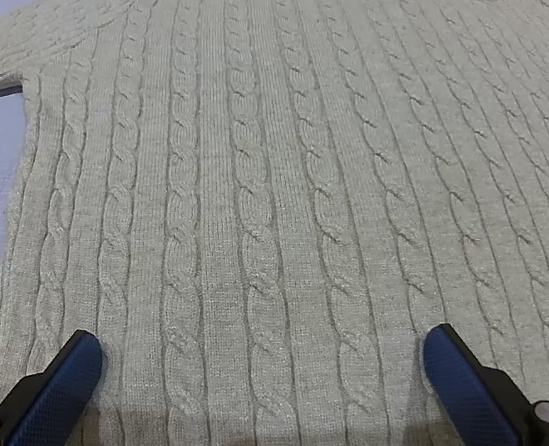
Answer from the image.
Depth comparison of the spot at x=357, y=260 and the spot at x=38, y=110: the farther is the spot at x=38, y=110.
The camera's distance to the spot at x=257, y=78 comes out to eighteen centimetres.
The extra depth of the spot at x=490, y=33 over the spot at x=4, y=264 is nine centimetres.
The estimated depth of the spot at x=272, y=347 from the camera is twelve centimetres.
